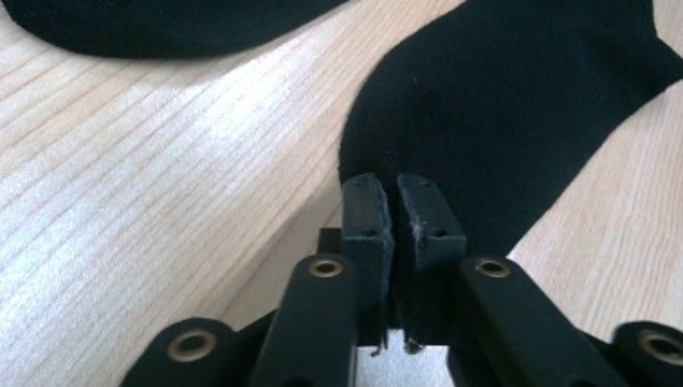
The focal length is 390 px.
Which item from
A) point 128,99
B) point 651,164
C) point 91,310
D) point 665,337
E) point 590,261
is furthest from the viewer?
point 651,164

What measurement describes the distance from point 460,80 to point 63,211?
0.417ft

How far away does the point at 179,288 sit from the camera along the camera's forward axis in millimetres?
94

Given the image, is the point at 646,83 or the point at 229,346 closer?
the point at 229,346

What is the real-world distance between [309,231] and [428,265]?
0.042 metres

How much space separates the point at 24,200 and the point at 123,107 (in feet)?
0.108

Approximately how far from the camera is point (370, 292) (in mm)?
77

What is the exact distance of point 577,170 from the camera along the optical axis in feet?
0.464

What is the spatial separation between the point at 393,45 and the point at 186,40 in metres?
0.070

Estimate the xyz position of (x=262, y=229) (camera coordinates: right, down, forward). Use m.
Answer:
(-0.021, 0.010, 0.105)

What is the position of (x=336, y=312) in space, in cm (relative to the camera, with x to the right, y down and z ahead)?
(-0.1, 1.8, 6.0)

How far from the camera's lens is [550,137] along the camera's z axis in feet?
0.464

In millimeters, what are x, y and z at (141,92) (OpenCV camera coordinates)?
(-56, -28, 110)

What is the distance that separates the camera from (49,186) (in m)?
0.095

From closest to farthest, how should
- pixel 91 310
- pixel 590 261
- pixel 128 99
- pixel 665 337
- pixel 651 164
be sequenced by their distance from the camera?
pixel 665 337 < pixel 91 310 < pixel 128 99 < pixel 590 261 < pixel 651 164

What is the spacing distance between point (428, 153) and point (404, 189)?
3.9cm

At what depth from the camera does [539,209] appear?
130mm

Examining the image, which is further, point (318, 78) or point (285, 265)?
point (318, 78)

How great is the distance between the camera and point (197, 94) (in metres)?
0.114

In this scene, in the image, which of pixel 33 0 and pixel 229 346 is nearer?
pixel 229 346

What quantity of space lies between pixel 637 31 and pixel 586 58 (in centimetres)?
3.5

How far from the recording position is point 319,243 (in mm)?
96

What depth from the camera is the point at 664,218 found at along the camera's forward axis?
145 millimetres
